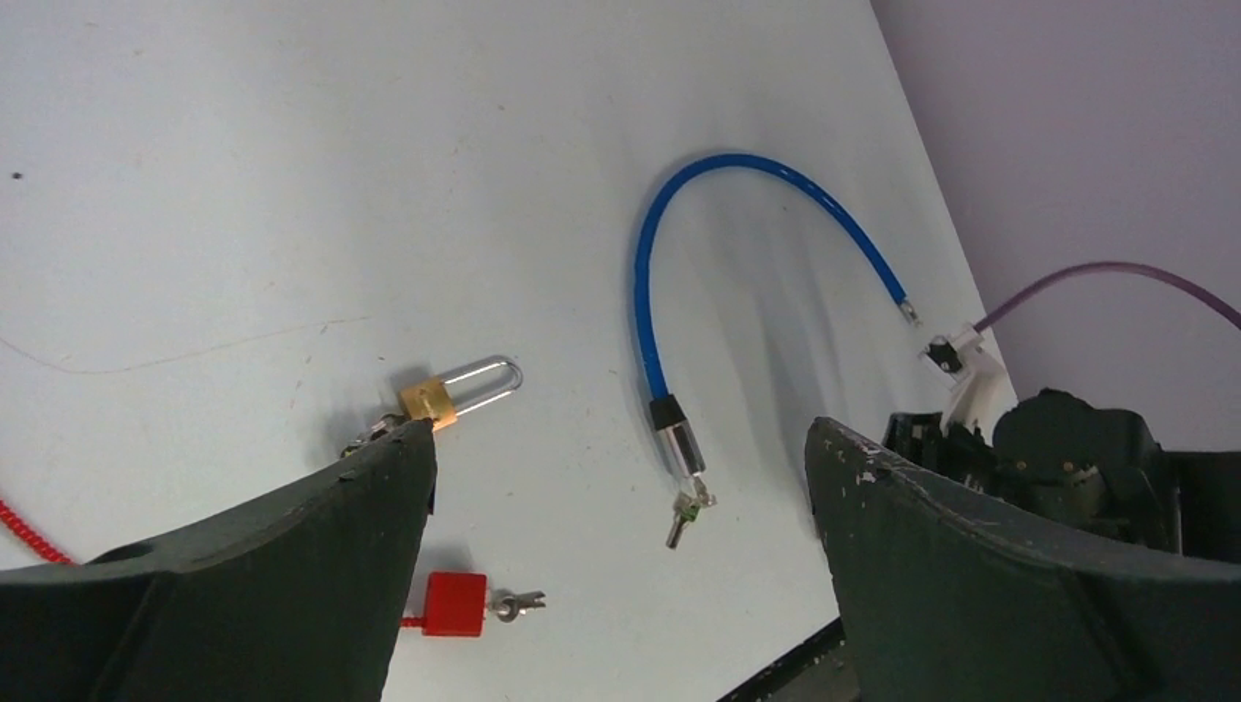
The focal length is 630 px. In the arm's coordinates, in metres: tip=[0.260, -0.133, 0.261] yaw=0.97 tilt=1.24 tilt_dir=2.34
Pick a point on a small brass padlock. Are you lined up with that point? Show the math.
Small brass padlock: at (428, 398)
Spot straight below the gripper: (393, 506)
Offset right in the picture ≈ 0.010 m
Offset up in the picture ≈ 0.061 m
Picture right, in the arm's axes = (cos(yaw), sin(yaw)) = (cos(0.97), sin(0.97)) = (0.565, 0.825)
Picture up, in the arm's axes = (-sin(yaw), cos(yaw)) = (-0.825, 0.565)
Move = offset right × picture right + offset up × picture up = 0.010 × (0.565, 0.825) + 0.061 × (-0.825, 0.565) = (-0.045, 0.043) m
Target = tip + move = (0.260, -0.133) + (-0.045, 0.043) = (0.215, -0.090) m
Length of the move = √((-0.045)² + 0.043²) = 0.062 m
Lined up (within 0.02 m)? 0.062 ≥ 0.02, so no
